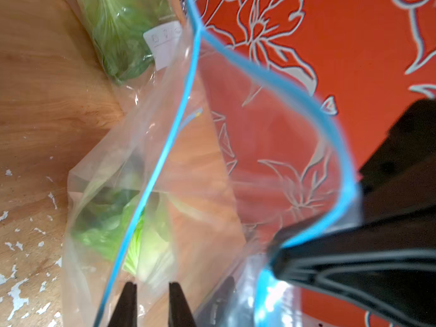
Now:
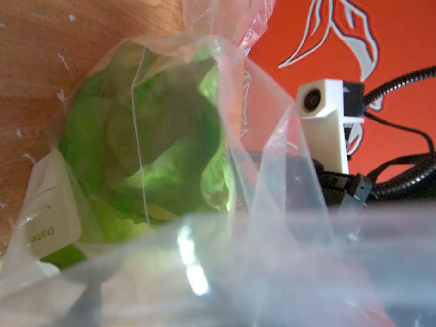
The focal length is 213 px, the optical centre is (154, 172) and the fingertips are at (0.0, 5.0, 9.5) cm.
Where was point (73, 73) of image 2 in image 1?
[55, 181]
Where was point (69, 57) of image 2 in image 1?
[52, 175]
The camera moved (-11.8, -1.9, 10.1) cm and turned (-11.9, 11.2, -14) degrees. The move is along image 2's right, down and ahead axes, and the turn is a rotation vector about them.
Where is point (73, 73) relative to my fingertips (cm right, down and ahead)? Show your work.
Same point in image 1: (55, 181)
Lens distortion: small
Corrected for the turn = (55, 181) rotated by (11.9, -11.2, 14) degrees = (2, 101)
Parallax in x = 2 - 73 = -71 px
Pixels from centre = 2 - 154 = -152 px
Depth = (focal length * move right - pixels from centre * move ahead) / parallax = (213 * (-11.8) - (-152) * 10.1) / (-71) = (-2513.4 - (-1535.2)) / (-71) = -978.2 / (-71) = 13.8 cm
Right of the camera ≈ -5.3 cm
Down from the camera ≈ -6.0 cm
Offset = (right, down, depth) - fingertips = (-5.3, -6.0, 13.8) - (0.0, 5.0, 9.5) = (-5.3, -11.0, 4.3) cm
Between the fingers? no
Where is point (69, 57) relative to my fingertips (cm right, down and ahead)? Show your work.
Same point in image 1: (52, 175)
Lens distortion: small
Corrected for the turn = (52, 175) rotated by (11.9, -11.2, 14) degrees = (-1, 93)
Parallax in x = -1 - 69 = -70 px
Pixels from centre = -1 - 154 = -155 px
Depth = (focal length * move right - pixels from centre * move ahead) / parallax = (213 * (-11.8) - (-155) * 10.1) / (-70) = (-2513.4 - (-1565.5)) / (-70) = -947.9 / (-70) = 13.5 cm
Right of the camera ≈ -5.4 cm
Down from the camera ≈ -6.9 cm
Offset = (right, down, depth) - fingertips = (-5.4, -6.9, 13.5) - (0.0, 5.0, 9.5) = (-5.4, -11.9, 4.0) cm
Between the fingers? no
